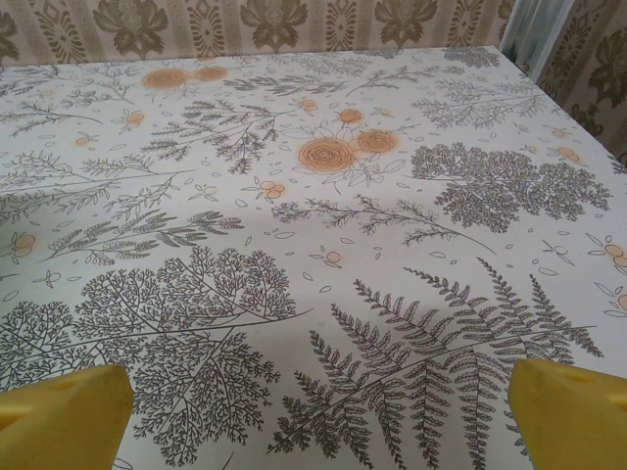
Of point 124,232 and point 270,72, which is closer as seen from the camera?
point 124,232

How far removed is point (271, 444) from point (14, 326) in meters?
0.136

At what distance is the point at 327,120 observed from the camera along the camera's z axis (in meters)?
0.305

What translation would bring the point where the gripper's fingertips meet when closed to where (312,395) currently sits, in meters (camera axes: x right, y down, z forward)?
(-0.003, 0.033, 0.070)

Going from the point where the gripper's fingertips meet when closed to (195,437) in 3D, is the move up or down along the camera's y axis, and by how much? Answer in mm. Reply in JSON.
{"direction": "down", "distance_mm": 45}

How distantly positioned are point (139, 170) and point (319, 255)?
0.141 m

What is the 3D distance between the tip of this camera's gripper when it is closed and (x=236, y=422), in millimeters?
81

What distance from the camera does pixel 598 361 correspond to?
0.175 metres

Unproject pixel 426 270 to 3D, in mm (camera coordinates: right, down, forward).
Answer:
(60, 20, 208)

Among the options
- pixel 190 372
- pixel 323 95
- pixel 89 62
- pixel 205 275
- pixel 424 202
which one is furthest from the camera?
pixel 89 62

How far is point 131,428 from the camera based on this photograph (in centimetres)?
15.2

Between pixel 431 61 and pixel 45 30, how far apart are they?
15.07 inches

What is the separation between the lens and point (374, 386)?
166mm

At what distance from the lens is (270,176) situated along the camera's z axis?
258mm

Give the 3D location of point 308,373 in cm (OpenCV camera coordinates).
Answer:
(-0.4, 6.2, 16.9)

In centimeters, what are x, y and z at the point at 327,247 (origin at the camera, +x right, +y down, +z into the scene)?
(0.6, 0.7, 21.8)

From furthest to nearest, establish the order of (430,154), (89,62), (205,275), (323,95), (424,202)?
(89,62), (323,95), (430,154), (424,202), (205,275)

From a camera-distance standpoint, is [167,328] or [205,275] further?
[205,275]

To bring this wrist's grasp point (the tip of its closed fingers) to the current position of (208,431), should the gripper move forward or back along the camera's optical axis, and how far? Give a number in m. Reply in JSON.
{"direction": "forward", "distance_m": 0.059}

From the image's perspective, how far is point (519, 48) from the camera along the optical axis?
16.70 inches

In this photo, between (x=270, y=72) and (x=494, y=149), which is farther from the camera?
(x=270, y=72)

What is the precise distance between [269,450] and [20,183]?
0.234 m

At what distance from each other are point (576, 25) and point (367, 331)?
0.406m

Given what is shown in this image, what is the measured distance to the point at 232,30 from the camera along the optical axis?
0.398m

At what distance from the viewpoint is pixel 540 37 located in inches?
16.31

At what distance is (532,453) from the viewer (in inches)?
3.40

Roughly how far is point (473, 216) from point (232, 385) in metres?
0.170
